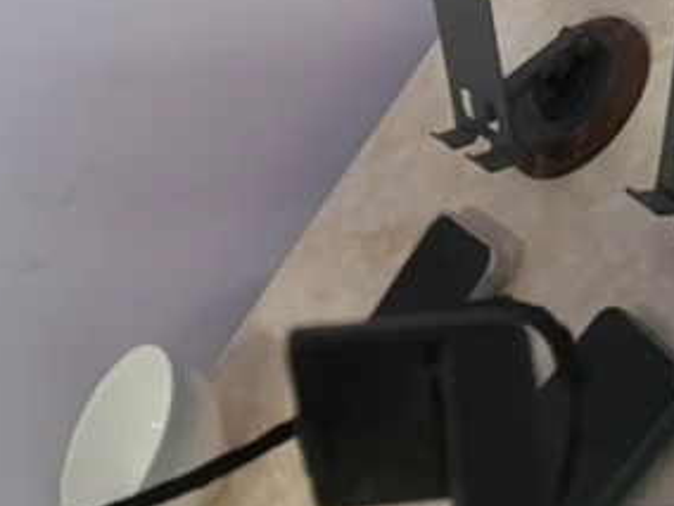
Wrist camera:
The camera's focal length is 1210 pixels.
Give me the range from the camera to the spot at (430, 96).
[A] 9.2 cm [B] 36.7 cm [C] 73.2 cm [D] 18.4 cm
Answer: [C]
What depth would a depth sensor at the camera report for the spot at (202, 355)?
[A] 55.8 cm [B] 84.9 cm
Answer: [B]
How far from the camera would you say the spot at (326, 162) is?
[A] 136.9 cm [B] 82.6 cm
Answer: [B]
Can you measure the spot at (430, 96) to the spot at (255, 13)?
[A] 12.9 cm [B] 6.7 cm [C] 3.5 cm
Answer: [A]
